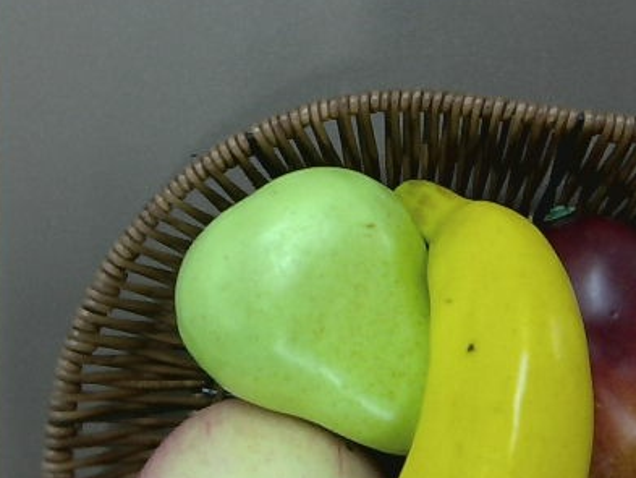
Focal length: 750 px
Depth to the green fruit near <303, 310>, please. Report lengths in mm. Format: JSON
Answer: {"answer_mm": 199}
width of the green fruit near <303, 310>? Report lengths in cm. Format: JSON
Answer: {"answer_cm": 7.0}
